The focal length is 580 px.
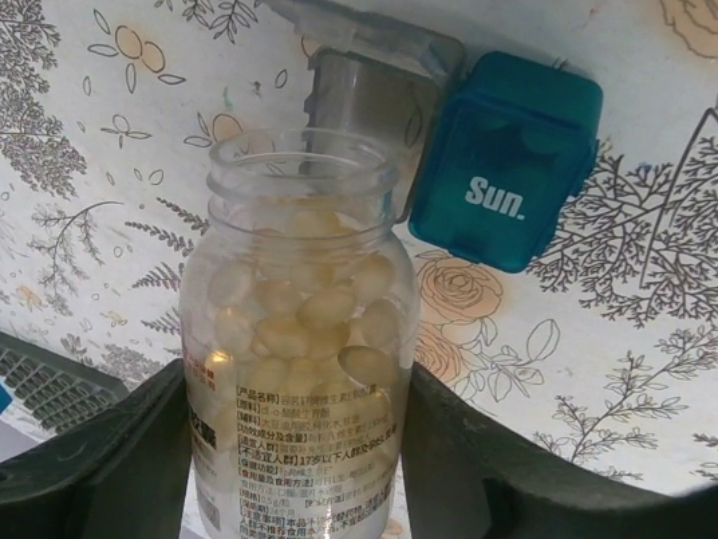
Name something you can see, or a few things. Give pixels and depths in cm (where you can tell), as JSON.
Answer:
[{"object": "grey box segment", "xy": [365, 75], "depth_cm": 12.9}, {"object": "small clear glass jar", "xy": [298, 236]}]

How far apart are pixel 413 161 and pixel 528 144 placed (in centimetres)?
2.7

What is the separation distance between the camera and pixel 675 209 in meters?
0.135

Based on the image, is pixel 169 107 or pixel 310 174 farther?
pixel 169 107

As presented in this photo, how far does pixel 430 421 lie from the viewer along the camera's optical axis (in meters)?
0.108

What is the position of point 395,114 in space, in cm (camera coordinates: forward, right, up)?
(12.8, 0.8, 3.4)

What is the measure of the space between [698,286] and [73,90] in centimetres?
18.8

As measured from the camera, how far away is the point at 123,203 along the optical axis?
8.33 inches

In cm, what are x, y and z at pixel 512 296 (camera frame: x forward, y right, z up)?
(17.2, 4.4, -0.8)

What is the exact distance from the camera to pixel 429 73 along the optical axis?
0.124m

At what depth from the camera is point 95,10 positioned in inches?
6.09

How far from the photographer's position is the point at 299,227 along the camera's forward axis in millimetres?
97

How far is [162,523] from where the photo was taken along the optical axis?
0.339 feet

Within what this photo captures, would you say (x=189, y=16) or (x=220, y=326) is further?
(x=189, y=16)

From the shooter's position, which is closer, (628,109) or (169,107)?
(628,109)

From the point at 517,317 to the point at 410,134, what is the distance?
0.075 m

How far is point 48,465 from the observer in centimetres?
7.1

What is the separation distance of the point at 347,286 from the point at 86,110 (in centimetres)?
13.2
